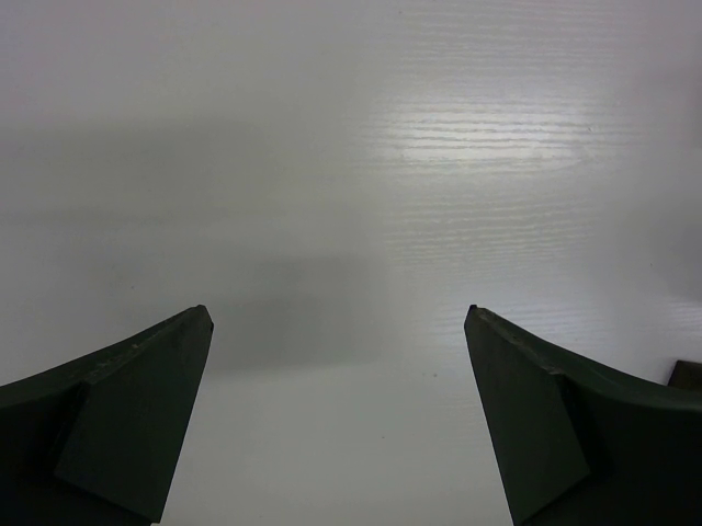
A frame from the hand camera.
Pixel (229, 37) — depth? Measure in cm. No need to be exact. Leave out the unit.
21

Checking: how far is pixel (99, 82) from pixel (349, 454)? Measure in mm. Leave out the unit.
252

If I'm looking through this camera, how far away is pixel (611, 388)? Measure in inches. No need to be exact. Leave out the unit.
3

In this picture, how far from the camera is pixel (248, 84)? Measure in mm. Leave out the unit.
215

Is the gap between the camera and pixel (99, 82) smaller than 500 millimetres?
yes

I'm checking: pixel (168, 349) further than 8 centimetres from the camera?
yes

